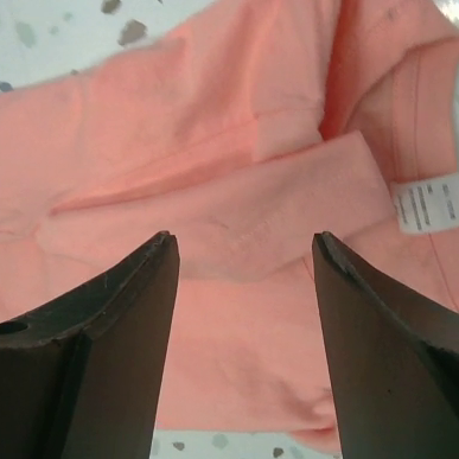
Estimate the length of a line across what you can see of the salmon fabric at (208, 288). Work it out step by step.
Physical span ≈ 24.2 cm
Edge pixels: (110, 59), (269, 431)
Span in pixels = √((269 − 110)² + (431 − 59)²) = 405 px
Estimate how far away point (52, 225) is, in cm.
30.9
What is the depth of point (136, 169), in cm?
28.6
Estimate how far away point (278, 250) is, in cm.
25.1
